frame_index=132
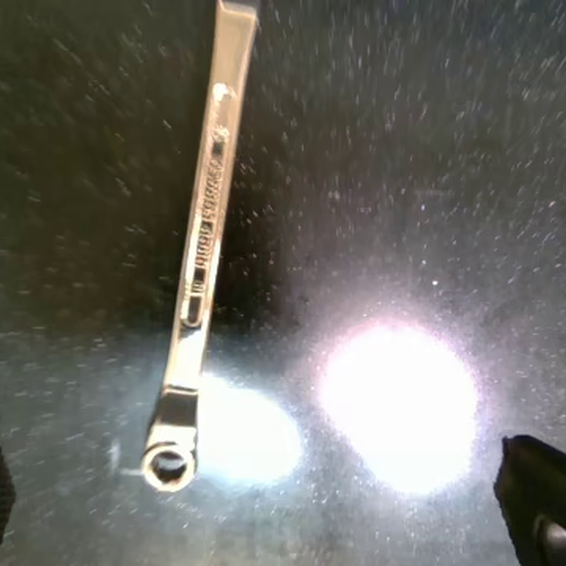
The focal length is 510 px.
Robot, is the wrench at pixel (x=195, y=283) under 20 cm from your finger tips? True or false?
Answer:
True.
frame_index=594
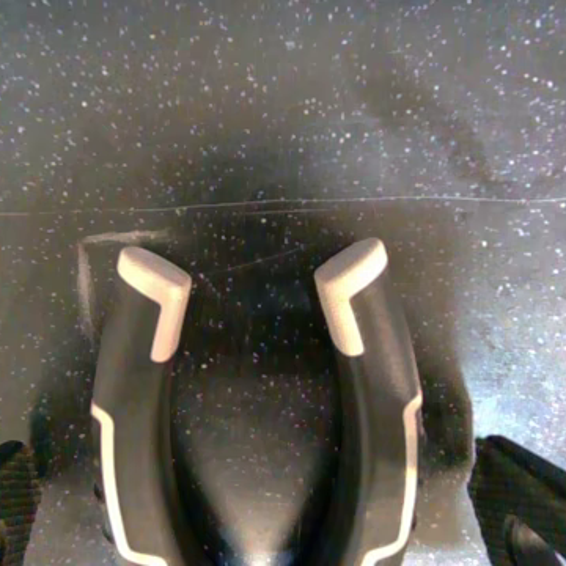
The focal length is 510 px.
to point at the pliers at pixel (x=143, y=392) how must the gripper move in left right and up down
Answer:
Translate 1.6 cm left and 2.3 cm up.
